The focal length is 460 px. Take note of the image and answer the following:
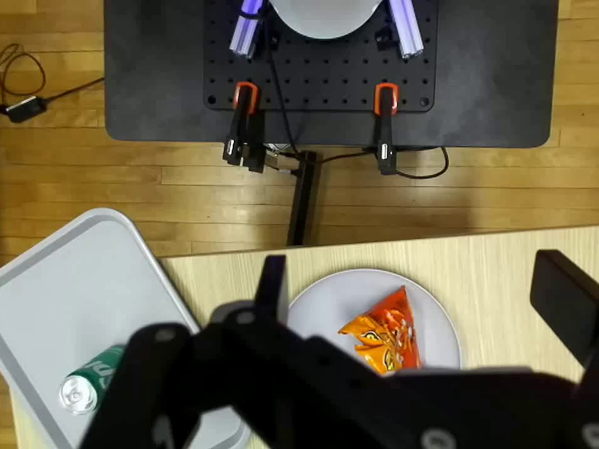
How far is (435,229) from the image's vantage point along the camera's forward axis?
1.327 metres

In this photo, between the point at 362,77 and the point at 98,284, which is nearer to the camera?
the point at 362,77

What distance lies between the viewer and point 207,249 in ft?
4.744

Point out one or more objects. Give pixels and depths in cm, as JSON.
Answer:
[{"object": "orange-and-red snack bag", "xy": [393, 330], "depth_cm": 58.1}, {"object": "worktop", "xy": [504, 287], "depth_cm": 61.5}, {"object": "perforated board", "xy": [321, 72], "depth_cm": 60.5}, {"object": "round grey plate", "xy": [321, 302], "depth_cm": 65.0}, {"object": "black stand", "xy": [488, 75], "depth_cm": 57.4}, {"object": "grey tray", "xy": [58, 299], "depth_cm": 71.3}]

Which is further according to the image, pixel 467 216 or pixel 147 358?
pixel 467 216

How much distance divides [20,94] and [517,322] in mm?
1572

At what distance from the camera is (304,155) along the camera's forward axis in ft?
4.365

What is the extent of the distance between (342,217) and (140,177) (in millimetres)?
648

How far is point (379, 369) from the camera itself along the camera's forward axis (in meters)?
0.590

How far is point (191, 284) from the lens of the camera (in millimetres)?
683

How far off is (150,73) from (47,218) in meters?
1.070

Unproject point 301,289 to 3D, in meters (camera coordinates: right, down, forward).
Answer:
(0.003, 0.094, 0.658)

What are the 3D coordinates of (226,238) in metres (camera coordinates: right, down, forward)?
(-0.227, 0.043, 1.435)

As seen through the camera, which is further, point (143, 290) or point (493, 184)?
point (493, 184)

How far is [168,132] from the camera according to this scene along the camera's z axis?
65.8 cm

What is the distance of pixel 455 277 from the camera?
62.4 cm

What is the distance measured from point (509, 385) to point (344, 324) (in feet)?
1.884

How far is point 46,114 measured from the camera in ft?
4.872
